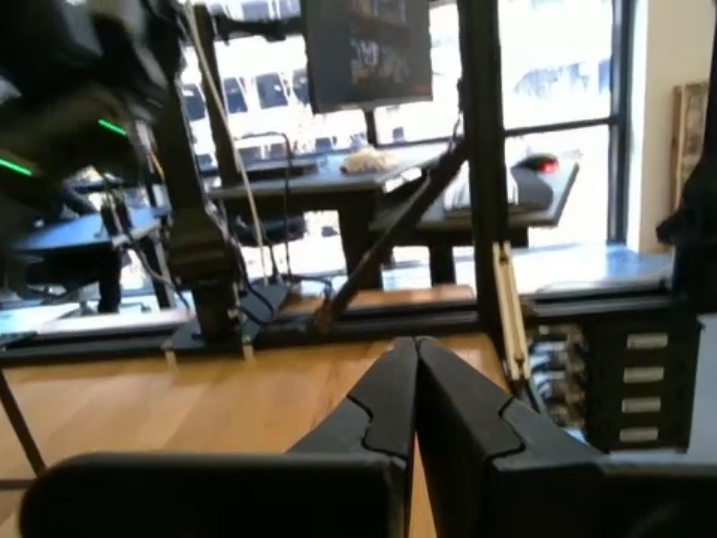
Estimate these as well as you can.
pixel (311, 54) distance from lens	88.7 centimetres
pixel (127, 286) distance from lens	325.7 centimetres
closer to camera (pixel (468, 103) vs pixel (417, 328))	pixel (468, 103)
pixel (154, 319)/pixel (523, 90) closer to camera	pixel (154, 319)
viewer distance to pixel (702, 389)	184.7 centimetres
true distance pixel (127, 286) to pixel (417, 328)	309.8 centimetres
pixel (311, 54) / pixel (154, 319) distance	54.1 centimetres
true distance pixel (523, 90) to pixel (468, 103)	302.8 centimetres
